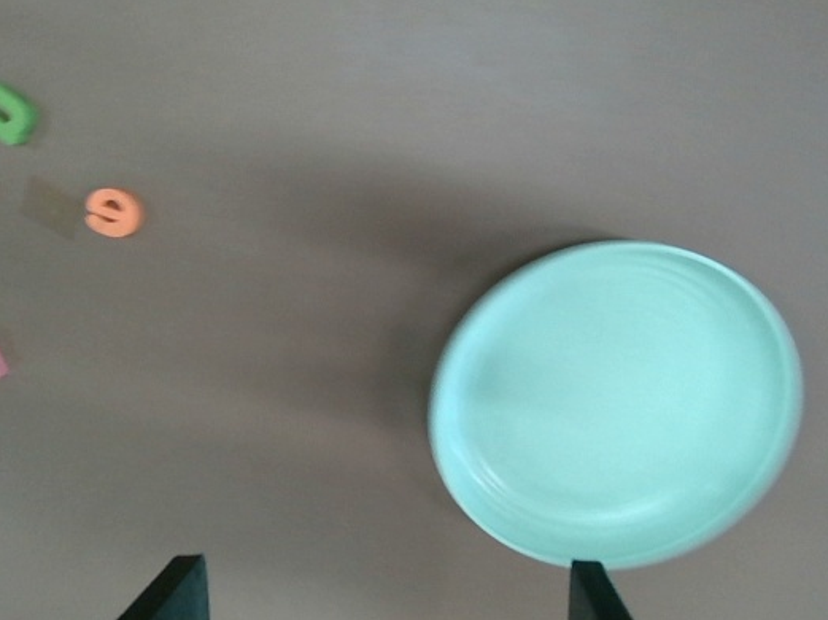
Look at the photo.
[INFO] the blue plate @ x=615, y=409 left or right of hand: Right.
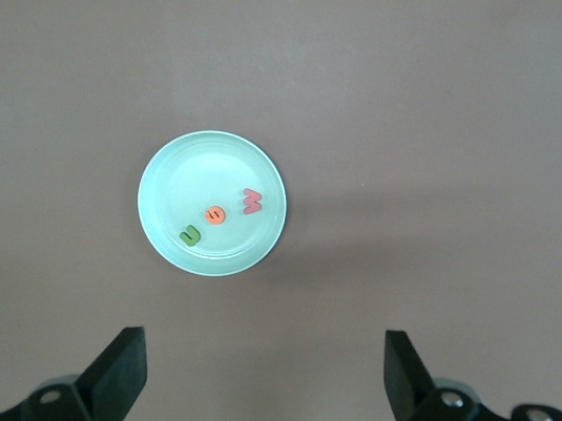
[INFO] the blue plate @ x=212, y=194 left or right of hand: Left.
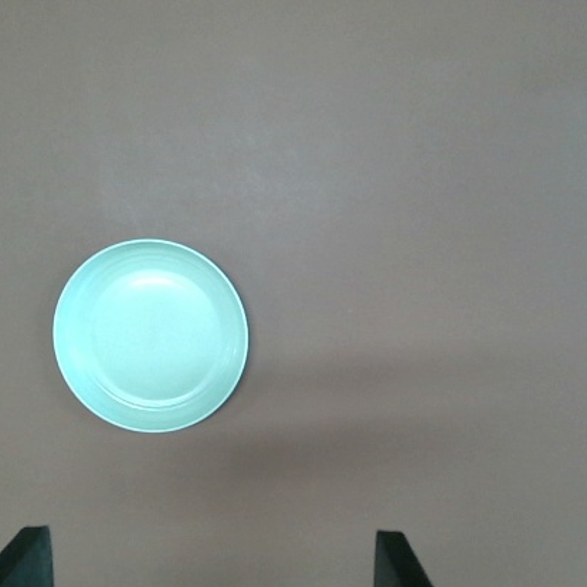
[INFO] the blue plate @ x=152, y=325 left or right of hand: Left.
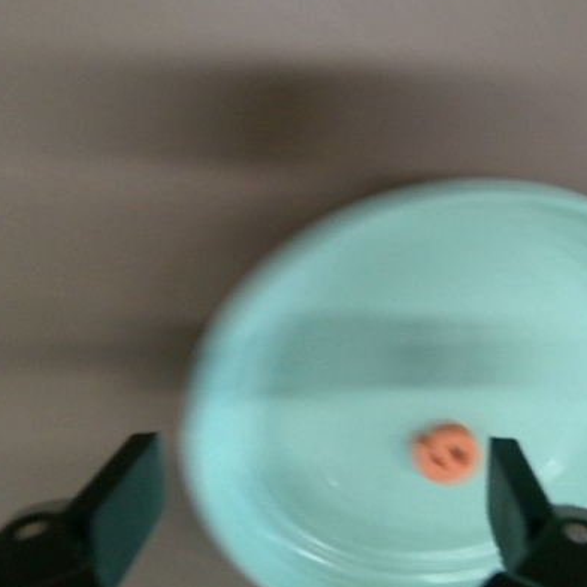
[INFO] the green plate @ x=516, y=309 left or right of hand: Right.
